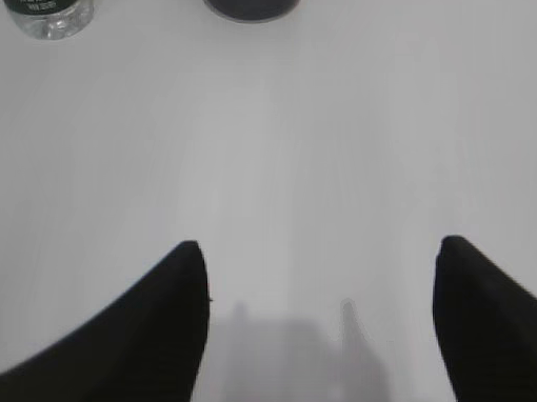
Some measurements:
In the wrist view, the vertical jog that puts the tool tip in line with the bottle located at <47, 1> is 1 inch up.
Only counting the approach direction, the bottle located at <47, 1> is forward of the fingertip plane by 12 inches.
For alignment with the bottle located at <47, 1>, the direction of travel is left.
